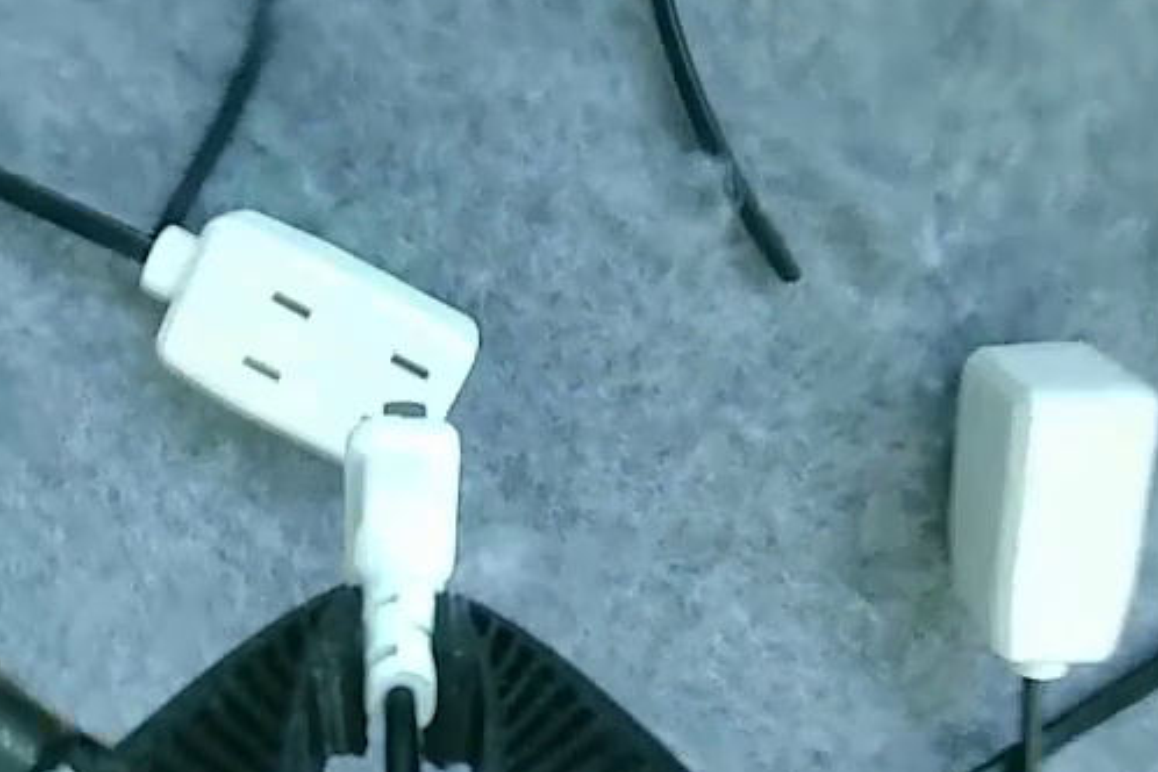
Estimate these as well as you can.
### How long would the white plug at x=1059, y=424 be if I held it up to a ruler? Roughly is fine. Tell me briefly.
55 millimetres.

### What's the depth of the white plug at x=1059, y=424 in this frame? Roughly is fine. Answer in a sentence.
Its depth is about 158 millimetres.

